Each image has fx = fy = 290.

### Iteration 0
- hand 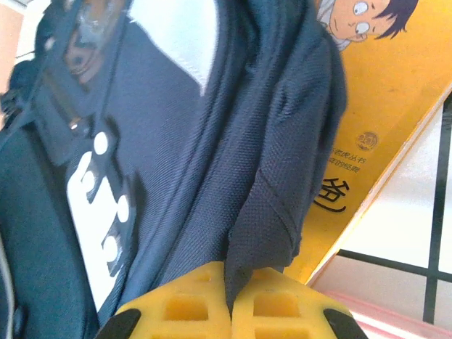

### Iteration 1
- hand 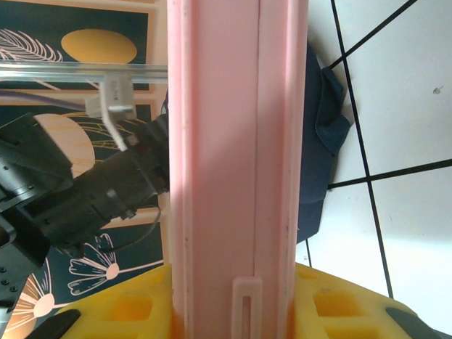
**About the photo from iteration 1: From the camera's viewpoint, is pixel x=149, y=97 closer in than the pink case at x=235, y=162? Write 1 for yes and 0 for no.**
0

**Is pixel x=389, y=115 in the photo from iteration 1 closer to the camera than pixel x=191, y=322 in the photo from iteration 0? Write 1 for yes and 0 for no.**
0

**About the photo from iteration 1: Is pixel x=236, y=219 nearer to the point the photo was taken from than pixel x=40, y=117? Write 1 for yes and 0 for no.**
1

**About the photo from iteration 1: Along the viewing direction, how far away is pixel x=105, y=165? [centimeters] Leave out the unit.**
27.6

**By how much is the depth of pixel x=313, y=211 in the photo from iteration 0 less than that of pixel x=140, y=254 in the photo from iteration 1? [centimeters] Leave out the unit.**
62.3

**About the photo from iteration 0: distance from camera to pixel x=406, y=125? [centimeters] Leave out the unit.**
12.9

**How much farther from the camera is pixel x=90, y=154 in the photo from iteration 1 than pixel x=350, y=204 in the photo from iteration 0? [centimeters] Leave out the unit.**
64.9

